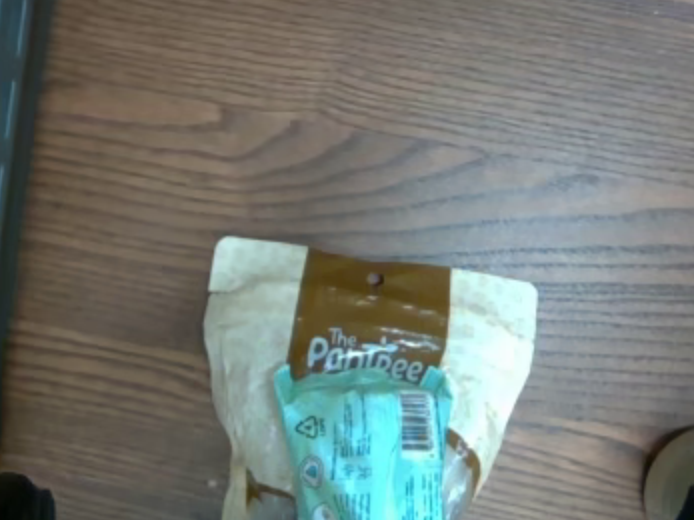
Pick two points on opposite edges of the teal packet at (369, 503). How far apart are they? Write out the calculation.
Real span ≈ 6.0 cm
Opposite edges: (296, 506), (442, 501)
Apparent span = √((442 − 296)² + (506 − 501)²) = 146 px
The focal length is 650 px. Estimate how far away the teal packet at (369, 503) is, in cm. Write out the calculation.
Distance from the camera = focal length × real span ÷ apparent span = 650 × 6.0 ÷ 146 = 26.7 cm
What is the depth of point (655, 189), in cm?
31.3
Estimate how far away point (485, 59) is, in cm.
31.5
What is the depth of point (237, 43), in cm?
31.8
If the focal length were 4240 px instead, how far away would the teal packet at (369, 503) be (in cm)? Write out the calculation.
Distance from the camera = focal length × real span ÷ apparent span = 4240 × 6.0 ÷ 146 = 174.2 cm
